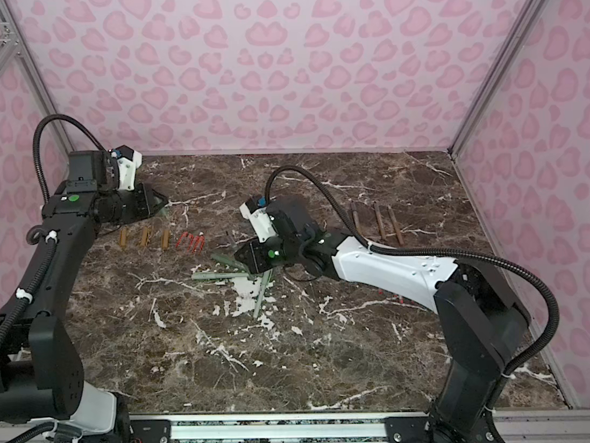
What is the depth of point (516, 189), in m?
1.018
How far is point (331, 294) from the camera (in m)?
0.936
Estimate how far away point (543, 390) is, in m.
0.806
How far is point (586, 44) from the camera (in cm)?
80.6
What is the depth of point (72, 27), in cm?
96.6
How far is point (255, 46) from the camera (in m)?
1.006
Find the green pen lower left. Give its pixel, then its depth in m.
(198, 275), 0.965 m
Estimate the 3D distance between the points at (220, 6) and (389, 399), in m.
0.918
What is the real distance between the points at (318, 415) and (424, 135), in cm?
85.0
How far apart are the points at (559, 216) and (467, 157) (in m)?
0.374
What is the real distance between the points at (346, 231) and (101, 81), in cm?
77.1
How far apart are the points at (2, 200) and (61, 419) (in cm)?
64.1
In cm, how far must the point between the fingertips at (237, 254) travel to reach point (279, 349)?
21.9
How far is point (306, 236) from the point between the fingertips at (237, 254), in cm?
22.1
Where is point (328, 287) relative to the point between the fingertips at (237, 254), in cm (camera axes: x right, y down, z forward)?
21.3, 8.9, 7.5
